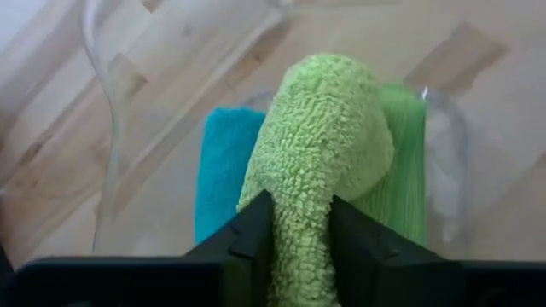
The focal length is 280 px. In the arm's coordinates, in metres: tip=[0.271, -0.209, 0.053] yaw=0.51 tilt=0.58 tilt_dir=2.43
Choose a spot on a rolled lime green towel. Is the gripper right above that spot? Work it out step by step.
Rolled lime green towel: at (320, 144)
Going straight down, the gripper lands at: (300, 204)
Gap right in the picture ≈ 0.009 m
Gap up in the picture ≈ 0.019 m
Picture right, in the arm's axes = (cos(yaw), sin(yaw)) = (cos(0.51), sin(0.51)) = (0.873, 0.488)
Picture up, in the arm's axes = (-sin(yaw), cos(yaw)) = (-0.488, 0.873)
Move = gap right * picture right + gap up * picture up = 0.009 * (0.873, 0.488) + 0.019 * (-0.488, 0.873) = (-0.001, 0.021) m
Goal = tip + move = (0.271, -0.209) + (-0.001, 0.021) = (0.270, -0.188) m
Distance to move = sqrt((-0.001)^2 + 0.021^2) = 0.021 m
Lined up (within 0.02 m)? 0.021 >= 0.02, so no
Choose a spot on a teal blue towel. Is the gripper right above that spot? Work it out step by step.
Teal blue towel: at (223, 166)
Going straight down, the gripper lands at: (300, 204)
Gap right in the picture ≈ -0.039 m
Gap up in the picture ≈ 0.018 m
Picture right, in the arm's axes = (cos(yaw), sin(yaw)) = (cos(0.51), sin(0.51)) = (0.873, 0.488)
Picture up, in the arm's axes = (-sin(yaw), cos(yaw)) = (-0.488, 0.873)
Move = gap right * picture right + gap up * picture up = -0.039 * (0.873, 0.488) + 0.018 * (-0.488, 0.873) = (-0.043, -0.003) m
Goal = tip + move = (0.271, -0.209) + (-0.043, -0.003) = (0.228, -0.212) m
Distance to move = sqrt((-0.043)^2 + (-0.003)^2) = 0.043 m
Lined up (within 0.02 m)? 0.043 >= 0.02, so no
